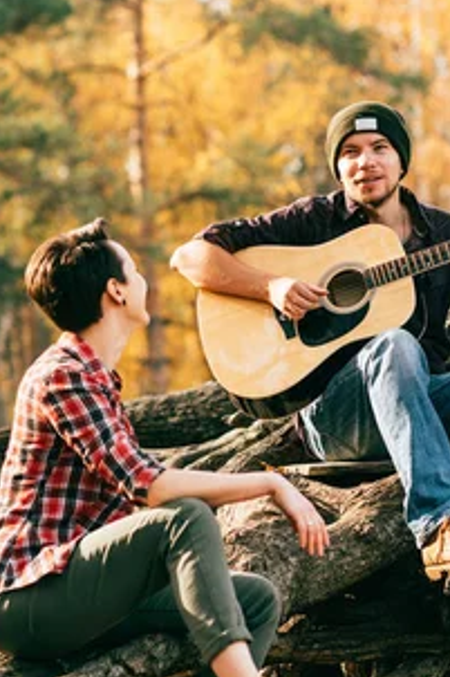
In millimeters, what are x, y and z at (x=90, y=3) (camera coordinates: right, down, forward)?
(-2323, -5790, 28030)

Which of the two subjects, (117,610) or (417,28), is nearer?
(117,610)

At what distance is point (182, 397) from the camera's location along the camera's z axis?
277 inches

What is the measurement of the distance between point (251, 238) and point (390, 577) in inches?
50.0

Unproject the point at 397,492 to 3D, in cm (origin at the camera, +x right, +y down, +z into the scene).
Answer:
(54, 48, 508)

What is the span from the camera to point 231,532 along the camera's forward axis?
4.88m

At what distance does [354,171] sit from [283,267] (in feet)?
1.38

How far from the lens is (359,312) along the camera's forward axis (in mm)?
5483

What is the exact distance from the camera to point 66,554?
14.2 feet

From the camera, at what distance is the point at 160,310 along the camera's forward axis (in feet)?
75.5

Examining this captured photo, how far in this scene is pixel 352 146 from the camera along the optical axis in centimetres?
549

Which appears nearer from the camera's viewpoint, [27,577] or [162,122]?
[27,577]

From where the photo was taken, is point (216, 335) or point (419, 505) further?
point (216, 335)

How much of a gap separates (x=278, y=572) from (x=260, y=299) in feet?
3.78

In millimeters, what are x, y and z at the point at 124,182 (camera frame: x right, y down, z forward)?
(-1391, -2152, 22433)

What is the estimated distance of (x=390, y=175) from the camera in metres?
5.52

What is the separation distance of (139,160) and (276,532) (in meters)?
18.3

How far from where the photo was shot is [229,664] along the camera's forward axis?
4158mm

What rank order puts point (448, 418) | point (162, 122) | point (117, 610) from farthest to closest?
point (162, 122) → point (448, 418) → point (117, 610)

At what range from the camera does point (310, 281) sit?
18.3ft

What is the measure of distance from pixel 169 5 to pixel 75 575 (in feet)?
71.3

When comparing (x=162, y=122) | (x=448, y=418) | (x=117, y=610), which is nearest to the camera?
(x=117, y=610)

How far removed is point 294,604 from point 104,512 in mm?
780
